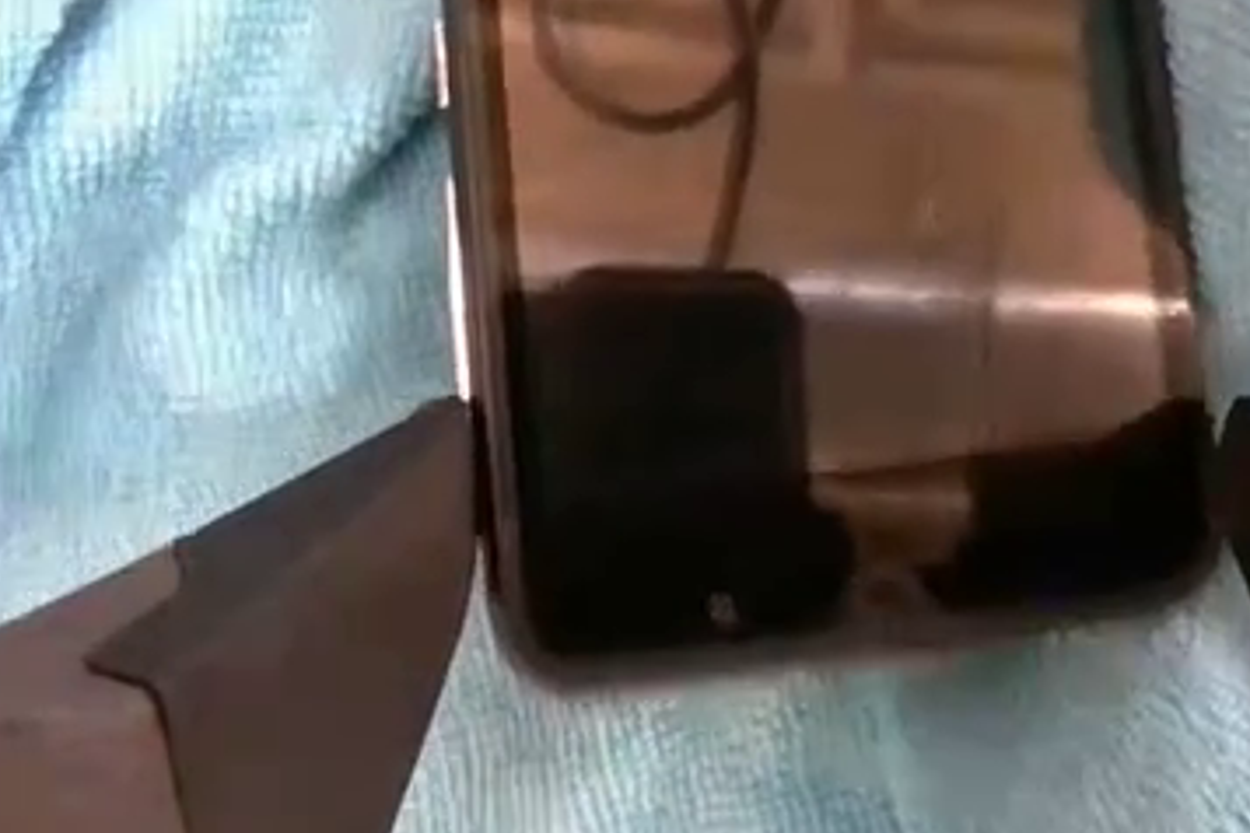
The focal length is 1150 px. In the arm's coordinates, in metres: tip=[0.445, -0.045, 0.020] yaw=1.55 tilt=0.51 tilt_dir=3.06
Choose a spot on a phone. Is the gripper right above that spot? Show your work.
Phone: at (828, 320)
Spot straight below the gripper: (892, 467)
Offset right in the picture ≈ -0.006 m
Offset up in the picture ≈ 0.014 m
Picture right, in the arm's axes = (cos(yaw), sin(yaw)) = (cos(1.55), sin(1.55)) = (0.021, 1.000)
Picture up, in the arm's axes = (-sin(yaw), cos(yaw)) = (-1.000, 0.021)
Move = offset right × picture right + offset up × picture up = -0.006 × (0.021, 1.000) + 0.014 × (-1.000, 0.021) = (-0.014, -0.006) m
New position = tip + move = (0.445, -0.045) + (-0.014, -0.006) = (0.431, -0.051) m
Distance to move = √((-0.014)² + (-0.006)²) = 0.015 m
Lined up (within 0.02 m)? 0.015 < 0.02, so yes
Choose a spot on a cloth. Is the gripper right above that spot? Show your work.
Cloth: at (57, 152)
Spot straight below the gripper: (892, 467)
Offset right in the picture ≈ -0.083 m
Offset up in the picture ≈ 0.031 m
Picture right, in the arm's axes = (cos(yaw), sin(yaw)) = (cos(1.55), sin(1.55)) = (0.021, 1.000)
Picture up, in the arm's axes = (-sin(yaw), cos(yaw)) = (-1.000, 0.021)
Move = offset right × picture right + offset up × picture up = -0.083 × (0.021, 1.000) + 0.031 × (-1.000, 0.021) = (-0.033, -0.082) m
New position = tip + move = (0.445, -0.045) + (-0.033, -0.082) = (0.412, -0.127) m
Distance to move = √((-0.033)² + (-0.082)²) = 0.088 m
Lined up (within 0.02 m)? 0.088 ≥ 0.02, so no
